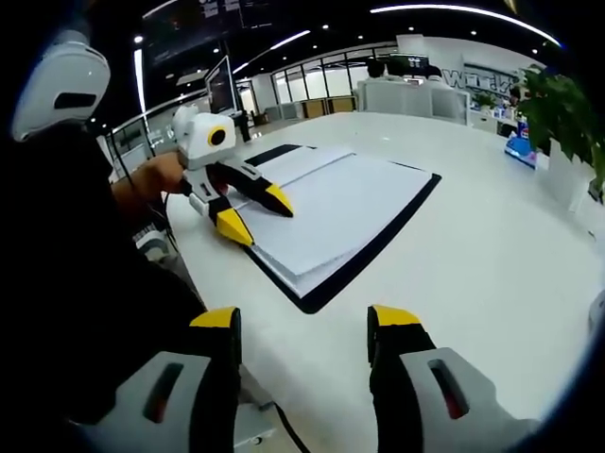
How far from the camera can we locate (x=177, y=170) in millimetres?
231

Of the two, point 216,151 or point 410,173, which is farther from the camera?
point 410,173

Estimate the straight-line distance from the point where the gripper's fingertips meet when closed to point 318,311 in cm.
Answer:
2.6

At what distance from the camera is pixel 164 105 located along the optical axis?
4.09 meters

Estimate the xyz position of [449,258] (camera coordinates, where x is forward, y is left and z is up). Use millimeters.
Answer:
(156, -144, -34)

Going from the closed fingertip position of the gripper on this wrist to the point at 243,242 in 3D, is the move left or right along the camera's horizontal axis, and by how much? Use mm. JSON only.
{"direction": "left", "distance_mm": 75}

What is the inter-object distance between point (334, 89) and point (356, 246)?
610.6cm

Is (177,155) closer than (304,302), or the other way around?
(304,302)

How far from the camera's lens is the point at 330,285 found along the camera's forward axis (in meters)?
0.17

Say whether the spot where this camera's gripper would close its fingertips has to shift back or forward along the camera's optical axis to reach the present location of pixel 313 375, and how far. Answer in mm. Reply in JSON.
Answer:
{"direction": "back", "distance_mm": 21}

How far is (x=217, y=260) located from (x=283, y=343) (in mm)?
134

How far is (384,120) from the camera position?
77.3cm

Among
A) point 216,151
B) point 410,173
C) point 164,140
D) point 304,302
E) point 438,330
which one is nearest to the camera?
point 438,330

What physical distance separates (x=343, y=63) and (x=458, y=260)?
6.18 meters

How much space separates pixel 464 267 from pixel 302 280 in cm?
16.0

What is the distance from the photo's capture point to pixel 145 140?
4139 millimetres

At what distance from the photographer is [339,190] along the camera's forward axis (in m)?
0.29

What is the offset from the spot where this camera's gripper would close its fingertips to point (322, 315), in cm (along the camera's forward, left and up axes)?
(1.8, -0.4, -1.7)

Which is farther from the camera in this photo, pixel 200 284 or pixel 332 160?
pixel 332 160

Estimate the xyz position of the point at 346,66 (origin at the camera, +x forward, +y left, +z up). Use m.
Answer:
(4.225, -1.210, 4.434)

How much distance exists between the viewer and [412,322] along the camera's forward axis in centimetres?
8.0

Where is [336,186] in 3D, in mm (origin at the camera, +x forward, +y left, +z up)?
(302, -50, 58)

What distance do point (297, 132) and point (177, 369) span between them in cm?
83.7

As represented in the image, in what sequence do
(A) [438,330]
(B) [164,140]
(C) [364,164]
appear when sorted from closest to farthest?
1. (A) [438,330]
2. (C) [364,164]
3. (B) [164,140]

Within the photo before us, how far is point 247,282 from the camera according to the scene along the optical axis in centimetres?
18.8

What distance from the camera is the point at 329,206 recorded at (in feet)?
0.86

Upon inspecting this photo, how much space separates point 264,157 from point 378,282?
0.48 metres
